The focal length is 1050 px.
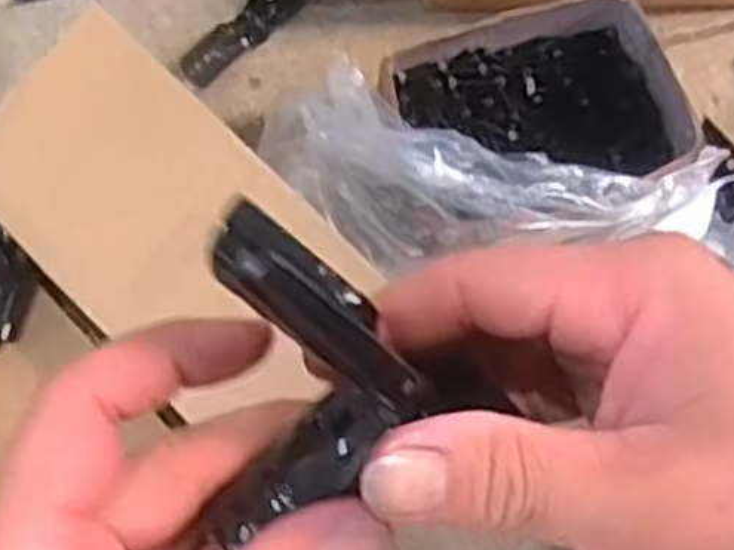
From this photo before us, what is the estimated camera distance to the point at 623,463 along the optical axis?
8.87 inches

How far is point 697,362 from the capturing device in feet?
0.75

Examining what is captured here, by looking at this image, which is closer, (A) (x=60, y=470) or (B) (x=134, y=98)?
(A) (x=60, y=470)

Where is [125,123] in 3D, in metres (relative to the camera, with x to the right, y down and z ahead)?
(-0.138, -0.086, 0.592)

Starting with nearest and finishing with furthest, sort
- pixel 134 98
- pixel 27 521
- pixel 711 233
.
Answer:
pixel 27 521 → pixel 134 98 → pixel 711 233

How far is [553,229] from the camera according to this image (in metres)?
0.65

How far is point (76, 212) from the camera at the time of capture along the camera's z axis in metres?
0.60

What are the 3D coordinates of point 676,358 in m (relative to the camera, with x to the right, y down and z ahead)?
(0.067, 0.018, 0.233)

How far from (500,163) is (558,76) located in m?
0.16

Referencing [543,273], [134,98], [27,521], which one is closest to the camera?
[27,521]

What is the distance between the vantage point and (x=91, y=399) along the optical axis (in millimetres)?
231

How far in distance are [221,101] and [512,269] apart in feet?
1.93

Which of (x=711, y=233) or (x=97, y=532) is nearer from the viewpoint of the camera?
(x=97, y=532)

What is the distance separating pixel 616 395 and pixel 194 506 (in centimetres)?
10.5

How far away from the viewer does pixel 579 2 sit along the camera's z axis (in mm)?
761

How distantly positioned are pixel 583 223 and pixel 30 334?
1.146 ft

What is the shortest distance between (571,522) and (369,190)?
46.2 centimetres

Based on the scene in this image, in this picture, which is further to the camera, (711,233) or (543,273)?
(711,233)

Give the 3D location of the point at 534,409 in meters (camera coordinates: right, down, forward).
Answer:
(0.048, 0.038, 0.304)

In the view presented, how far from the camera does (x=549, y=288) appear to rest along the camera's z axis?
0.25 meters

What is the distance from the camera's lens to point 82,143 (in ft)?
1.95

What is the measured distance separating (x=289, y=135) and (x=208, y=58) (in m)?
0.15

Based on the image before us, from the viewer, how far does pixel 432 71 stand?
74.9 centimetres
